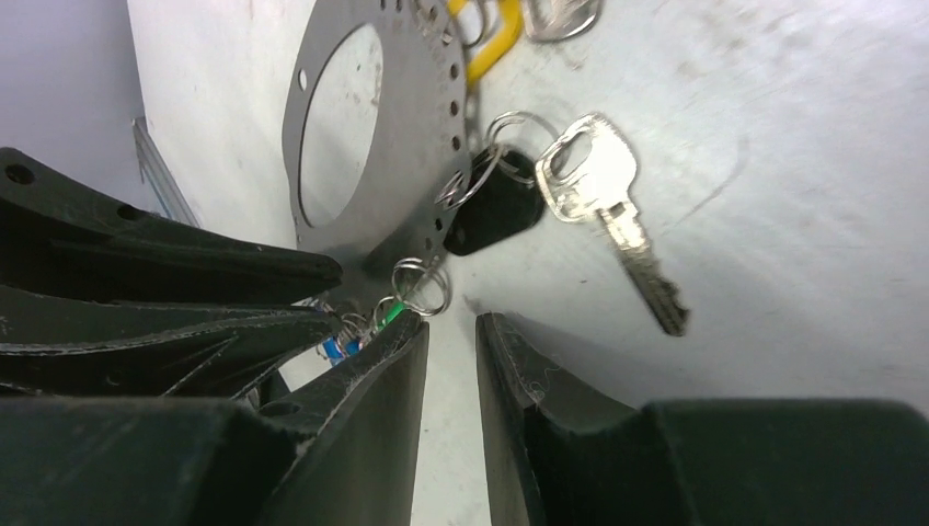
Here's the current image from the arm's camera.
Where does the bare silver key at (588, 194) lie, in meters, relative to the point between the gripper's closed fingertips? Use camera axes x right, y forward, z up. (0.033, -0.037, 0.034)
